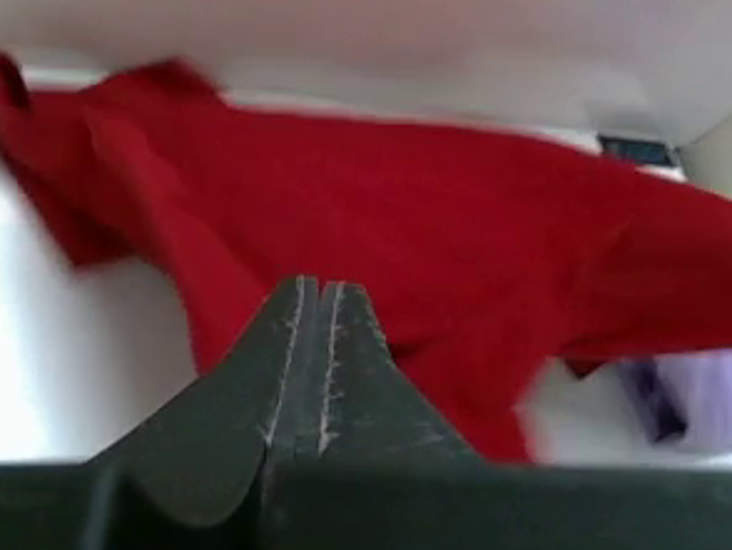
Please tell me the depth of pixel (x=314, y=240) as seen from the camera. In centimeters, please. 68.2 cm
how far away is pixel (x=312, y=55) from the camera in this shot
In centimeters, please. 74.2 cm
For the log: distance between pixel (x=427, y=449) and the shirt at (x=402, y=235), in centimeters? 62.5 cm
How far from the camera would you say pixel (x=419, y=409) is, in centimeters? 9.6 cm
